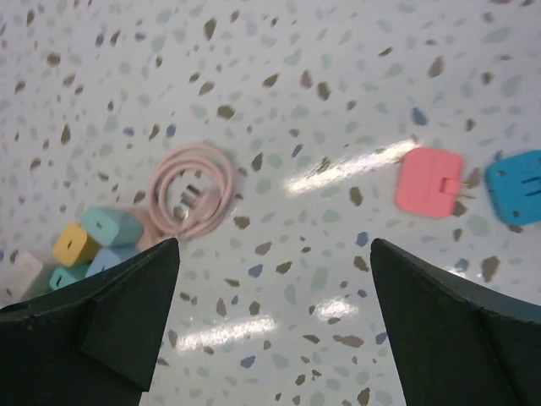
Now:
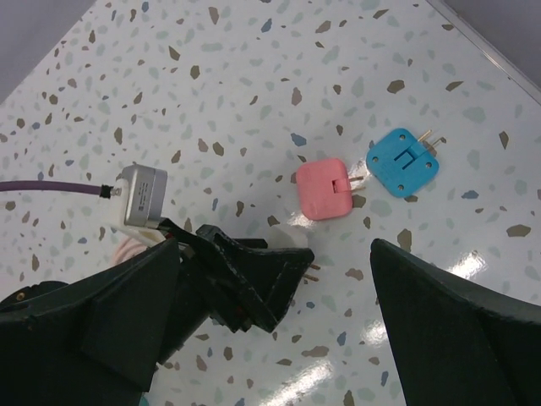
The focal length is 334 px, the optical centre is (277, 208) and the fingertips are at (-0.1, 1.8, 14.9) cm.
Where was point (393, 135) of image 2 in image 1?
[531, 156]
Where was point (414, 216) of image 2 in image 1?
[510, 247]
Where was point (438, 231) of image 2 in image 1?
[529, 271]
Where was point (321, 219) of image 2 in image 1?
[411, 212]
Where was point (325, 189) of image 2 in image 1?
[430, 183]
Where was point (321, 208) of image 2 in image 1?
[416, 201]
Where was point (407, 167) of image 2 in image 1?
[532, 195]
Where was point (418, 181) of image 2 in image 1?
[535, 215]
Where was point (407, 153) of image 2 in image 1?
[538, 181]
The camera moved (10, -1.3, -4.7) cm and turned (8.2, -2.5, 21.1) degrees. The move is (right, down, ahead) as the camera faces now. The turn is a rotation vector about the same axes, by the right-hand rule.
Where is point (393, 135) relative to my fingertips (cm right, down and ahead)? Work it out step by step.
Same point in image 1: (531, 156)
Lens distortion: small
Corrected for the turn = (531, 156) rotated by (-8.2, 2.5, -21.1) degrees = (518, 112)
Shift in x = 518 − 393 = 125 px
Pixels from centre = 518 − 277 = 241 px
Depth = (focal length × move right − pixels from centre × move ahead) / shift = (334 × 10 − 241 × (-4.7)) / 125 = (3340 − (-1132.7)) / 125 = 4472.7 / 125 = 35.8 cm
Right of the camera = (x − centre x) × depth / focal length = (393 − 277) × 35.8 / 334 = 12.4 cm
Down from the camera = (y − centre y) × depth / focal length = (135 − 208) × 35.8 / 334 = -7.8 cm
Offset = (right, down, depth) − fingertips = (12.4, -7.8, 35.8) − (-0.1, 1.8, 14.9) = (12.5, -9.6, 20.9) cm
If I closed now, would that point be between the fingertips? no
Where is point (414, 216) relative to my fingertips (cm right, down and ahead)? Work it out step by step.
Same point in image 1: (510, 247)
Lens distortion: small
Corrected for the turn = (510, 247) rotated by (-8.2, 2.5, -21.1) degrees = (541, 203)
Shift in x = 541 − 414 = 127 px
Pixels from centre = 541 − 277 = 264 px
Depth = (focal length × move right − pixels from centre × move ahead) / shift = (334 × 10 − 264 × (-4.7)) / 127 = (3340 − (-1240.8)) / 127 = 4580.8 / 127 = 36.1 cm
Right of the camera ≈ 15.0 cm
Down from the camera ≈ 0.9 cm
Offset = (right, down, depth) − fingertips = (15.0, 0.9, 36.1) − (-0.1, 1.8, 14.9) = (15.1, -0.9, 21.2) cm
If I closed now, would that point be between the fingertips? no
